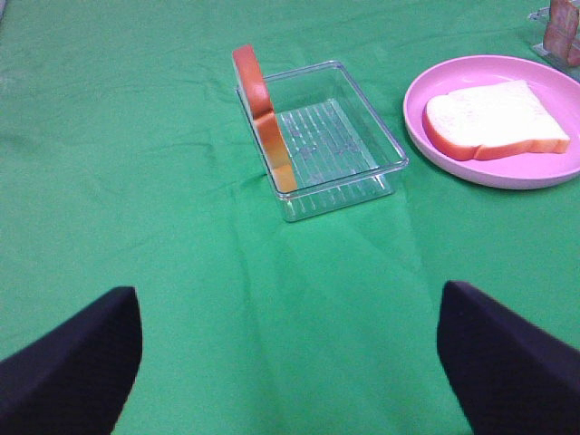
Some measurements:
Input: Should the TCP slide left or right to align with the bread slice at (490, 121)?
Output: right
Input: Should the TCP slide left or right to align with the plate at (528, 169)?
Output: right
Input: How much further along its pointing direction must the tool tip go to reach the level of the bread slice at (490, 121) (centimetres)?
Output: 38.6 cm or so.
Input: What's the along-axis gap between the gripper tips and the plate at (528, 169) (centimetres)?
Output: 34.2 cm in the pointing direction.
